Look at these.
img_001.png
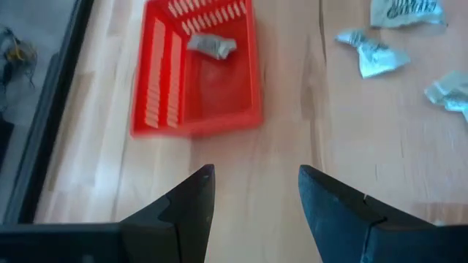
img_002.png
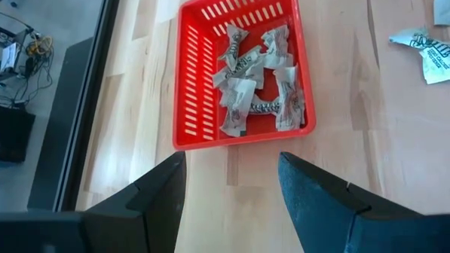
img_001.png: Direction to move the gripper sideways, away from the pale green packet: left.
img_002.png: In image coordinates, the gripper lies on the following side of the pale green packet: left.
